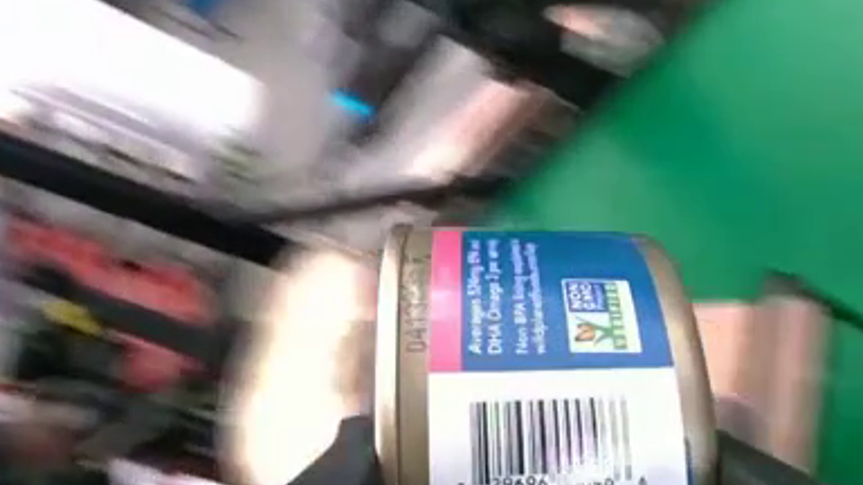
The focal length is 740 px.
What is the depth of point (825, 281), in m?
0.48
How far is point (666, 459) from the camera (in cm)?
9.6
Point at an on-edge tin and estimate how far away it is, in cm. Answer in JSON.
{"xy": [544, 394], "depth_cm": 9.8}
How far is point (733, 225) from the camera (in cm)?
55.4
